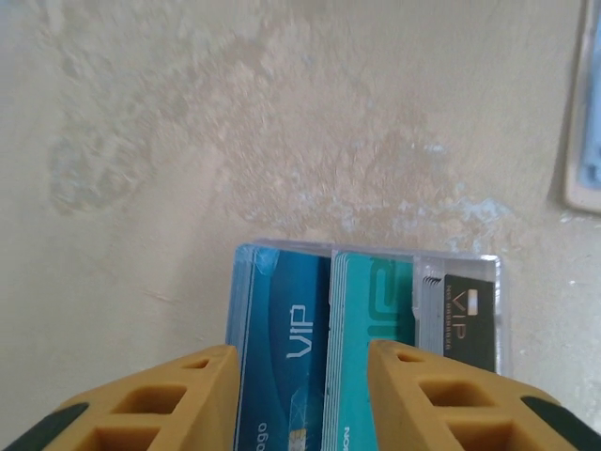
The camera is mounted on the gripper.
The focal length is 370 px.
Which of the surface at (x=261, y=23) and the surface at (x=405, y=212) is the camera farther from?
[1] the surface at (x=405, y=212)
[2] the surface at (x=261, y=23)
2
The surface at (x=283, y=167) is how far from the camera?
[1] 132 millimeters
[2] 78 millimeters
[3] 223 millimeters
[4] 379 millimeters
3
What is the depth separation between the surface at (x=539, y=382) and the surface at (x=172, y=310), the farther of the two?
[1] 25 millimeters
[2] 158 millimeters
[3] 85 millimeters
[4] 46 millimeters
4
Compute the depth of the surface at (x=380, y=124) in camera coordinates.
[1] 330 millimeters
[2] 216 millimeters
2
please estimate depth for the surface at (x=558, y=427)
[1] 55 millimeters
[2] 583 millimeters
[3] 265 millimeters
[4] 120 millimeters
1
